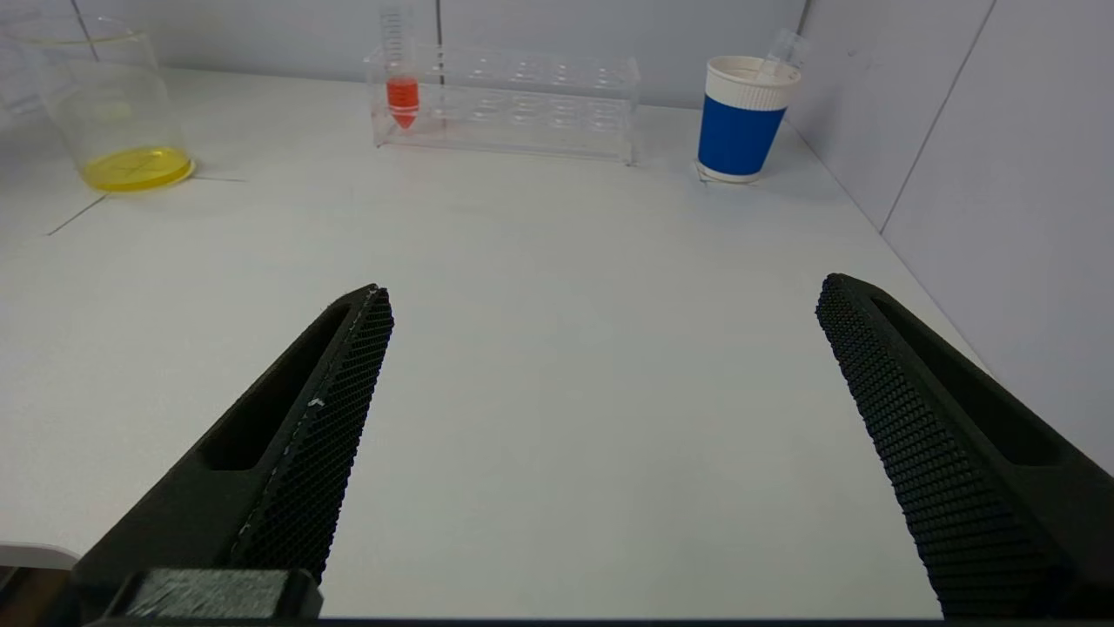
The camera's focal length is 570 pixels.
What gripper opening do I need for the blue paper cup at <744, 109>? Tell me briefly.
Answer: 62 mm wide.
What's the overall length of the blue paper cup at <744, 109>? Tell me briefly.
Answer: 110 mm end to end.
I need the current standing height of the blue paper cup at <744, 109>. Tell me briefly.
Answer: It stands 90 mm high.
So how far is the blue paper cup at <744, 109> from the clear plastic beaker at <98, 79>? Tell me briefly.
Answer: About 464 mm.
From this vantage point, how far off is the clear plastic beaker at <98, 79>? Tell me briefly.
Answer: Somewhere near 372 mm.
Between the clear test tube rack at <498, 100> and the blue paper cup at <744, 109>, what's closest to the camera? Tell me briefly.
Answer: I'd say the blue paper cup.
